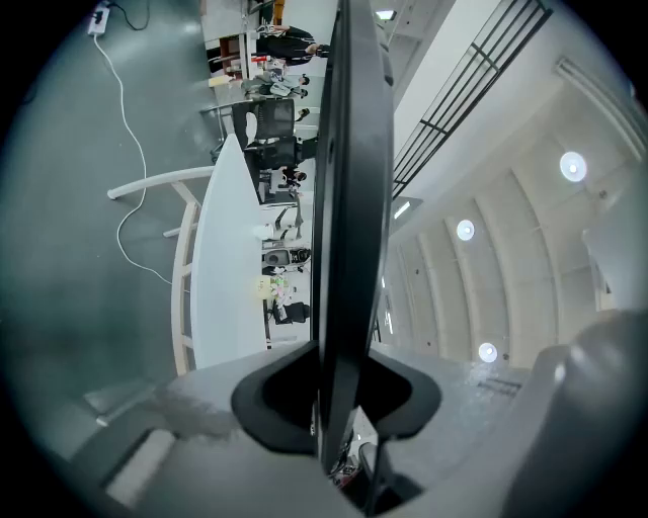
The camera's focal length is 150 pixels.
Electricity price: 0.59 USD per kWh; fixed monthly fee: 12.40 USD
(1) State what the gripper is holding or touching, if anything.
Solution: I can't tell for certain
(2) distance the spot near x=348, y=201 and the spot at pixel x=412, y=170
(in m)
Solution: 3.79 meters.
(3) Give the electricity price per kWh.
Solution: The electricity price is 0.59 USD per kWh.
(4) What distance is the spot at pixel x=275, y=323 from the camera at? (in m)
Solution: 2.82 meters.
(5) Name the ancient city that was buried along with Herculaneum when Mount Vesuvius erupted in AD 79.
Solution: Pompeii
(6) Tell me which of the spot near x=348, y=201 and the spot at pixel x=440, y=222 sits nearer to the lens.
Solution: The spot near x=348, y=201.
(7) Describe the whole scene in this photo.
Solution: A fisheye view, turned on its side, shows a large indoor workspace with a grey-green floor, a white table and a high white ceiling with round lights. A large black object seen edge-on stands in the middle of the view. People, chairs and cluttered desks can be seen in the background.
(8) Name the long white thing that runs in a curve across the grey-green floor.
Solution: A power cable
